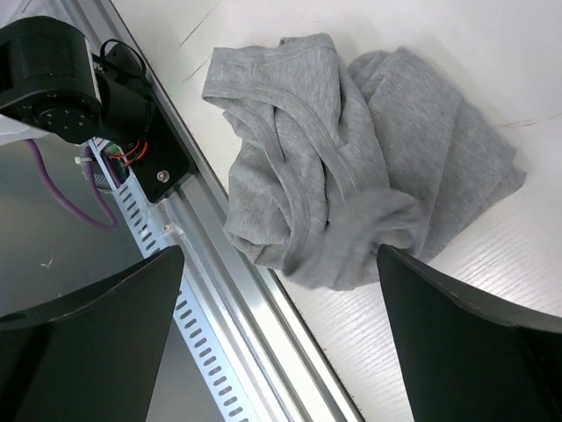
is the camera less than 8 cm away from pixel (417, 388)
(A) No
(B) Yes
(A) No
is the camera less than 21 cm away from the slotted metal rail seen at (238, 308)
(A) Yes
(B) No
(B) No
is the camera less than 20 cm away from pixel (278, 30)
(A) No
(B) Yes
(A) No
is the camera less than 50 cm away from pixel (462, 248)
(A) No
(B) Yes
(B) Yes
